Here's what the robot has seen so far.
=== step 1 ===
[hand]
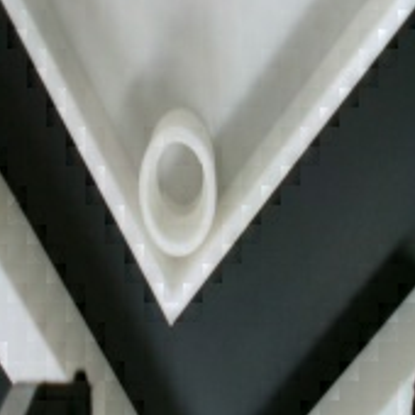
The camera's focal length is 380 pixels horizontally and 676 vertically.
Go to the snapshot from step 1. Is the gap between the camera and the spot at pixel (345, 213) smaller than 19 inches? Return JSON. {"estimate": true}
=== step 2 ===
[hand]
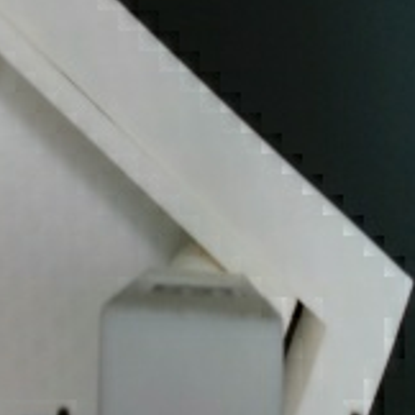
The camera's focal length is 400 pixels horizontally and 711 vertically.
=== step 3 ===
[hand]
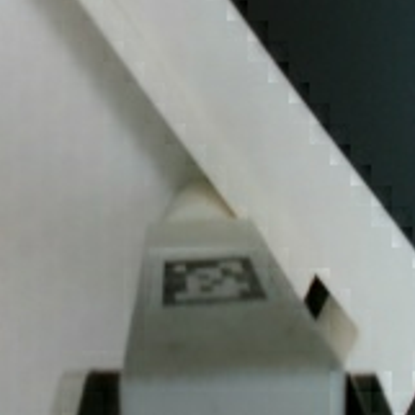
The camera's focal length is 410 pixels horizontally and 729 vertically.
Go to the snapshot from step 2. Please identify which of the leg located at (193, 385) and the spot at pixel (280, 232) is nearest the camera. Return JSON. {"estimate": "leg located at (193, 385)"}
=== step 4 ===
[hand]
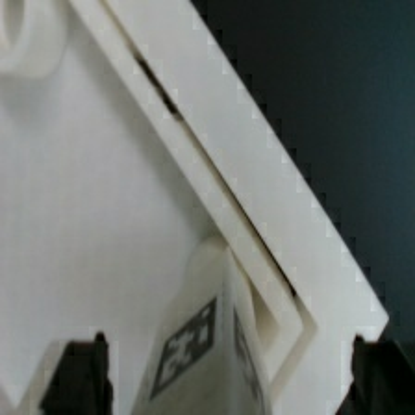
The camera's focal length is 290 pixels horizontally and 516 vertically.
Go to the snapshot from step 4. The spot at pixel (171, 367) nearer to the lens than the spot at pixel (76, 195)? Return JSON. {"estimate": true}
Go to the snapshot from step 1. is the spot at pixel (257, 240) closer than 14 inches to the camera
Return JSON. {"estimate": true}
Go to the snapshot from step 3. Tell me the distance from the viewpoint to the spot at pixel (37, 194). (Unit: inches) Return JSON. {"estimate_in": 5.8}
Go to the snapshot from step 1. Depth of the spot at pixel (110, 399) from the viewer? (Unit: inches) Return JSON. {"estimate_in": 7.5}
